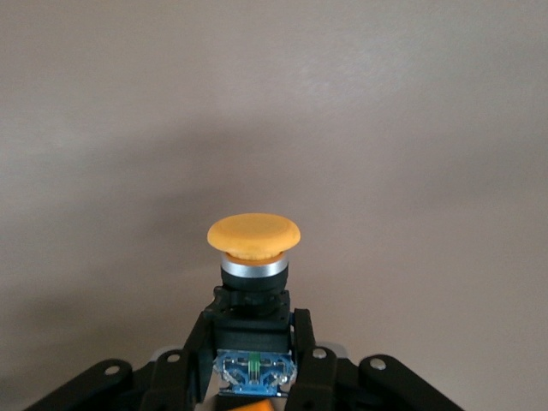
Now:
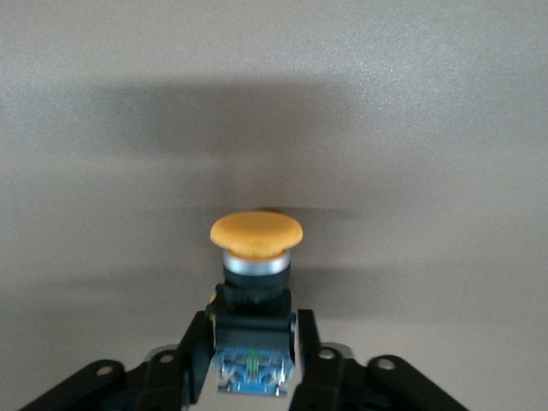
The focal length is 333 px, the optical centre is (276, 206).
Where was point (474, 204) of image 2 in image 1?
[463, 103]
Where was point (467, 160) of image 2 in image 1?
[455, 82]
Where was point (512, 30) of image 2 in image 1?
[462, 20]
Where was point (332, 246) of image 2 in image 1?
[399, 140]
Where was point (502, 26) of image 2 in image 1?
[457, 19]
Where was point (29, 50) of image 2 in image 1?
[244, 72]
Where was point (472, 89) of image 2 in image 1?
[450, 49]
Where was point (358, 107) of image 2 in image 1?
[401, 68]
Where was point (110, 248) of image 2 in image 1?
[286, 167]
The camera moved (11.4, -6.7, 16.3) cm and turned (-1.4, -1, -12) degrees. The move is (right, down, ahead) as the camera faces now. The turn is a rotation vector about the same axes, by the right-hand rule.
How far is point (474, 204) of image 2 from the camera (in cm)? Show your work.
Match in image 1: (463, 103)
Lens distortion: small
With the camera's turn undone = (463, 103) rotated by (1.4, 1, 12) degrees = (490, 136)
Parallax in y = 136 - 204 = -68 px
Pixels from centre = 136 - 206 = -70 px
Depth = (focal length · move down - pixels from centre · move ahead) / parallax = (333 · (-6.7) - (-70) · 16.3) / (-68) = (-2231.1 - (-1141)) / (-68) = -1090.1 / (-68) = 16.0 cm
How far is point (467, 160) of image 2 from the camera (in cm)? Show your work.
Match in image 1: (455, 82)
Lens distortion: small
With the camera's turn undone = (455, 82) rotated by (1.4, 1, 12) degrees = (487, 113)
Parallax in y = 113 - 160 = -47 px
Pixels from centre = 113 - 206 = -93 px
Depth = (focal length · move down - pixels from centre · move ahead) / parallax = (333 · (-6.7) - (-93) · 16.3) / (-47) = (-2231.1 - (-1515.9)) / (-47) = -715.2 / (-47) = 15.2 cm
